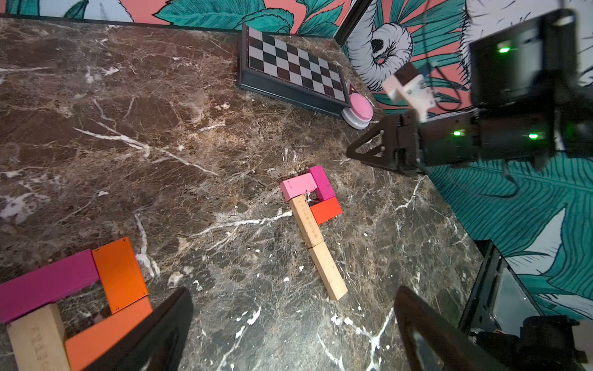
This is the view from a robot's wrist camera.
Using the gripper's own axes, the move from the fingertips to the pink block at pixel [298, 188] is 12 mm right, 78 mm down and 238 mm forward.
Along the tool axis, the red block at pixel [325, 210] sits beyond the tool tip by 226 mm.
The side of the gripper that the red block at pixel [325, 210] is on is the right.
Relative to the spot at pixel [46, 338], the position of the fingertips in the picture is higher.
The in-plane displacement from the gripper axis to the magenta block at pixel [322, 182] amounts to 55 mm right and 83 mm down.
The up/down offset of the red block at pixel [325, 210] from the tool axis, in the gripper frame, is 111 mm down.
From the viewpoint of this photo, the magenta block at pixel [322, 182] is 370 mm away.
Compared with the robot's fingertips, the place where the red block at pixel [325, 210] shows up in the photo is higher.
